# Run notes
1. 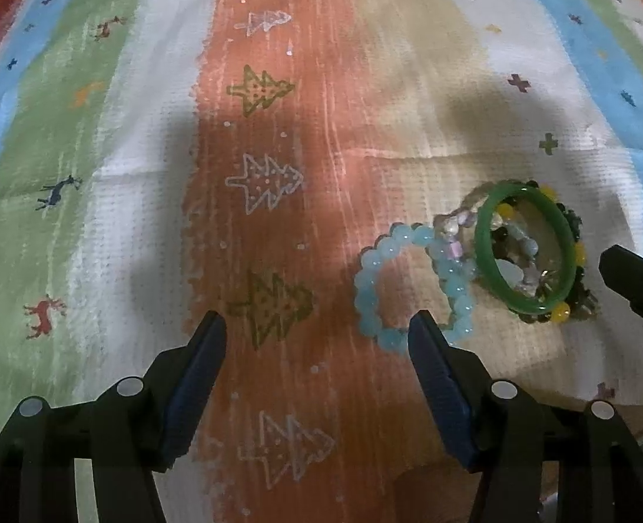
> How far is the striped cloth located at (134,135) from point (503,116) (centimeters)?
24.0 cm
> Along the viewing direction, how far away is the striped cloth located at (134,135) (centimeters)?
19.2 cm
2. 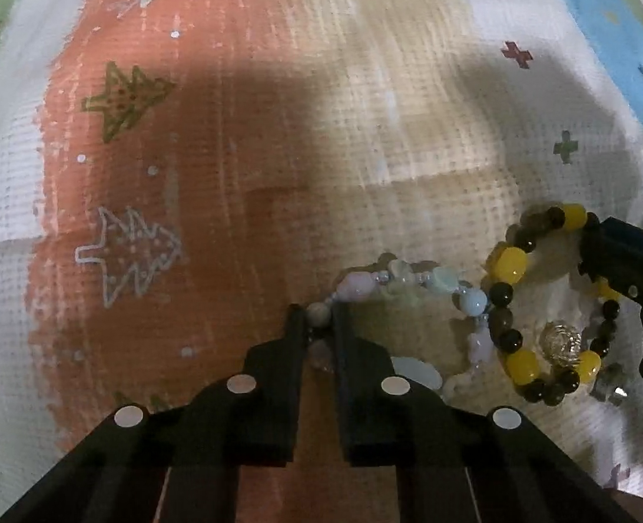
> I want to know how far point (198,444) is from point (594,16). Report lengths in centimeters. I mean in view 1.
53.8 cm
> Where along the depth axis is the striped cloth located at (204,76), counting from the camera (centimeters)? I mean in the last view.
12.7 cm
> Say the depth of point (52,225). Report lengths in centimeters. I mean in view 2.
10.9 cm
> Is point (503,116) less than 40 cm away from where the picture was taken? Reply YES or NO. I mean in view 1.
YES
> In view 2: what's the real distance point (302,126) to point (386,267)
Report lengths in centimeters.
6.0 cm
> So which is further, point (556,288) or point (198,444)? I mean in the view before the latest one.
point (556,288)
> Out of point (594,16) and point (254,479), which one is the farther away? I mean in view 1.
point (594,16)
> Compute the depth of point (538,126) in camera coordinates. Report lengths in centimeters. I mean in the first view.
20.5 cm
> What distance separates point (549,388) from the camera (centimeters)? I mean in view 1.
16.5 cm
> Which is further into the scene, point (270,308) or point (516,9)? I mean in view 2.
point (516,9)
